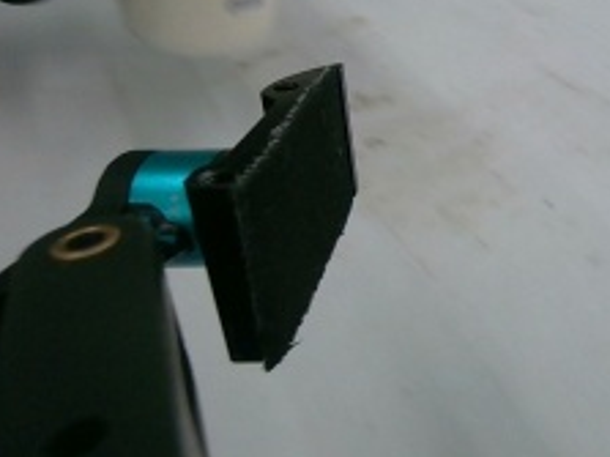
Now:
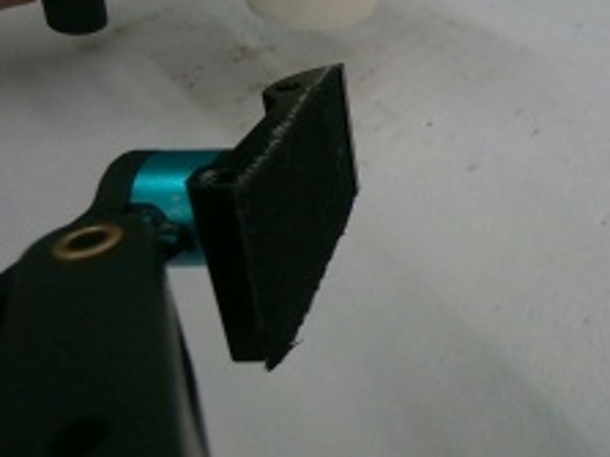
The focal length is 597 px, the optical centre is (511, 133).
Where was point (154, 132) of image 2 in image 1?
hidden
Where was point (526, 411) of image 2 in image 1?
out of view
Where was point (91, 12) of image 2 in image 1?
moved
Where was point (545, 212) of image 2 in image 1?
out of view
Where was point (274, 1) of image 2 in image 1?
moved
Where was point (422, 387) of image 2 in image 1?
out of view
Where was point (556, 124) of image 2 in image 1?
out of view
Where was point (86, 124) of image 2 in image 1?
hidden
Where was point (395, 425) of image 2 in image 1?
out of view
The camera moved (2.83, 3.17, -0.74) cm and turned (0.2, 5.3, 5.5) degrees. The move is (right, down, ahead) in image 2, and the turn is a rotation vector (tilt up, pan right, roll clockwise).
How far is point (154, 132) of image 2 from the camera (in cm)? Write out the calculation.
Match in image 1: hidden, so can't triangulate
Estimated depth ≈ 24.3 cm
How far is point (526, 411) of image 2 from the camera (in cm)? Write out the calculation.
Match in image 1: out of view, so can't triangulate
Estimated depth ≈ 16.1 cm
